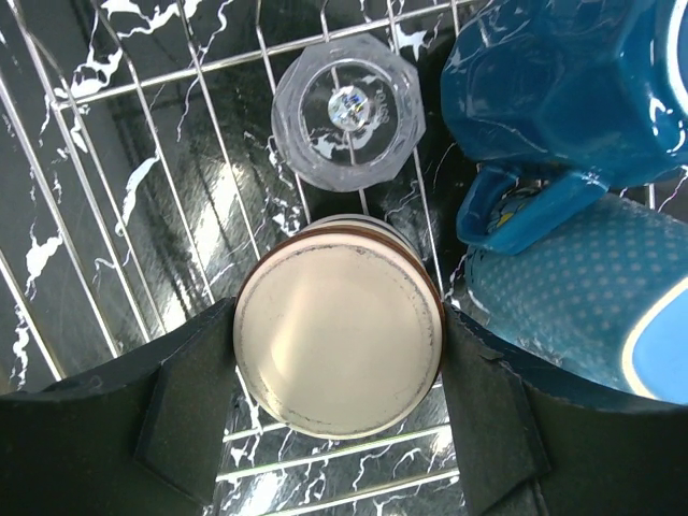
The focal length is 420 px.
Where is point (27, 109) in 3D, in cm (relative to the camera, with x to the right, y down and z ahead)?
(-16.7, -8.0, 21.7)

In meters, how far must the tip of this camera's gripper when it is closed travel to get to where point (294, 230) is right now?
0.10

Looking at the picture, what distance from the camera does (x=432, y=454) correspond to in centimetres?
28.3

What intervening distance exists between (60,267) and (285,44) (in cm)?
17.7

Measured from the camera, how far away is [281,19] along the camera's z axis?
21.3 cm

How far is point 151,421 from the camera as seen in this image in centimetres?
7.7

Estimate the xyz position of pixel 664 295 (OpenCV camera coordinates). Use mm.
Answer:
(92, 9, 119)

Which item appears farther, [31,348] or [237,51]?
[31,348]

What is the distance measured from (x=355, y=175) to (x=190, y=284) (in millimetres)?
148

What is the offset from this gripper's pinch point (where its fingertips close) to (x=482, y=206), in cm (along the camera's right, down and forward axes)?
(6.6, -4.5, 4.9)

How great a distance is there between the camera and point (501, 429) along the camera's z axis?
0.300 ft

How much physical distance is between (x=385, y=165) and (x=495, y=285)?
83mm

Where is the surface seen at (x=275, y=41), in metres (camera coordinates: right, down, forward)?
(-0.036, -0.114, 0.215)

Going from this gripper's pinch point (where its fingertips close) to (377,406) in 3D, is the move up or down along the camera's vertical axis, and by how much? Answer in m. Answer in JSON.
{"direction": "down", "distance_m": 0.026}

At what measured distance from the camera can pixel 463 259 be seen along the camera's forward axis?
249 millimetres

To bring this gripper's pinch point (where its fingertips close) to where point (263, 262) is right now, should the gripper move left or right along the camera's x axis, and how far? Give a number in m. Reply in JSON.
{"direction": "left", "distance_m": 0.022}

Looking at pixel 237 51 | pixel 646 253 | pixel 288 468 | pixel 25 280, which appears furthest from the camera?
pixel 288 468

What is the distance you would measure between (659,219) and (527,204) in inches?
1.71

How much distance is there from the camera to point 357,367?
12.7 centimetres

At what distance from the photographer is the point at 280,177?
233mm

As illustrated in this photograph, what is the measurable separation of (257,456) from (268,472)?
14 millimetres

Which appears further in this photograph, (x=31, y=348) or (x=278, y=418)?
(x=31, y=348)

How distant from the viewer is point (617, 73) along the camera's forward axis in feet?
0.33

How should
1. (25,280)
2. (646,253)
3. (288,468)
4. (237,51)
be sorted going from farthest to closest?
(288,468), (25,280), (237,51), (646,253)

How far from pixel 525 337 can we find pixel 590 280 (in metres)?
0.04

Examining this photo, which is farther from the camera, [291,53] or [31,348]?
[31,348]

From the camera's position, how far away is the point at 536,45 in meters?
0.12
